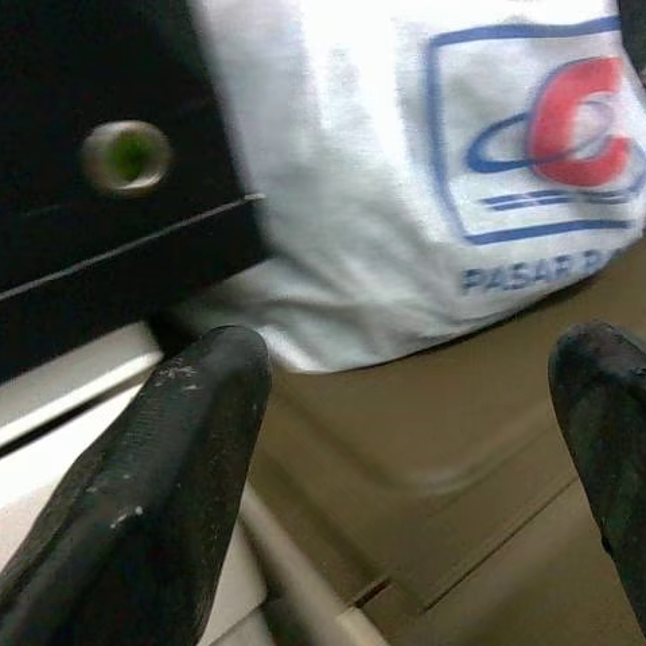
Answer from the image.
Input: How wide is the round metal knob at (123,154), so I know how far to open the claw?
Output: 3.1 centimetres
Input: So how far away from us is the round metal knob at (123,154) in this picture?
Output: 19.8 centimetres
